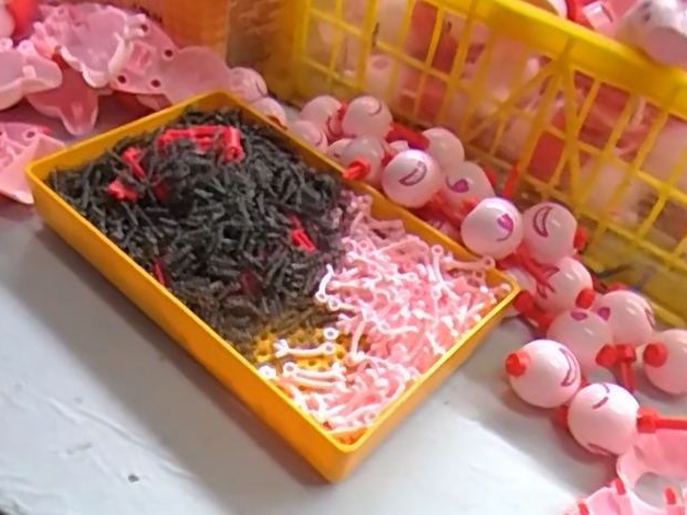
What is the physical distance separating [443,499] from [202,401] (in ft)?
0.41

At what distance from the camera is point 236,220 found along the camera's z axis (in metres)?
0.37

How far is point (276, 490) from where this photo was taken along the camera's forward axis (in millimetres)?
311

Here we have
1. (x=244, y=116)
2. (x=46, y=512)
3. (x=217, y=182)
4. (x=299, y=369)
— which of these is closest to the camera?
(x=46, y=512)

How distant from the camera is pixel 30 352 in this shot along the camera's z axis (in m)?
0.34

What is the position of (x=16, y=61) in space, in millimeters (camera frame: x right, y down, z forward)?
(-214, -128, 446)

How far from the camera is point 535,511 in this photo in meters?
0.32

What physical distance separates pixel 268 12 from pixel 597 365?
0.36 m

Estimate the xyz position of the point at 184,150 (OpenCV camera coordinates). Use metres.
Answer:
(-0.093, -0.063, 0.401)

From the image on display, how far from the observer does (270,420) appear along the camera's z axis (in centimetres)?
31.2

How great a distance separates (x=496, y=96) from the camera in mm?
452

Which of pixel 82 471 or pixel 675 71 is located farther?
pixel 675 71

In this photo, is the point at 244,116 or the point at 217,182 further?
the point at 244,116

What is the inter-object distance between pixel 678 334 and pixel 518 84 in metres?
0.18

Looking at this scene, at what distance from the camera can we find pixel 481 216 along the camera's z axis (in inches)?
14.84

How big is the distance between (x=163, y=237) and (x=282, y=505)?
15.3 cm

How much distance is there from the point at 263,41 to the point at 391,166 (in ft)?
0.71

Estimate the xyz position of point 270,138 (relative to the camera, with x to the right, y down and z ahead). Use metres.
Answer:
(-0.047, -0.077, 0.442)

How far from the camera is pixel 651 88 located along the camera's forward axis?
36.8cm

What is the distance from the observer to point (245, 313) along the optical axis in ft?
1.16

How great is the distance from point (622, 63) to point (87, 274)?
12.37 inches

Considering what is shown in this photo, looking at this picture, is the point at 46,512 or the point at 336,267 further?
the point at 336,267

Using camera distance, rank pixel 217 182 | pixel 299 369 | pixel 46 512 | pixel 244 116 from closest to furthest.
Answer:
pixel 46 512 < pixel 299 369 < pixel 217 182 < pixel 244 116
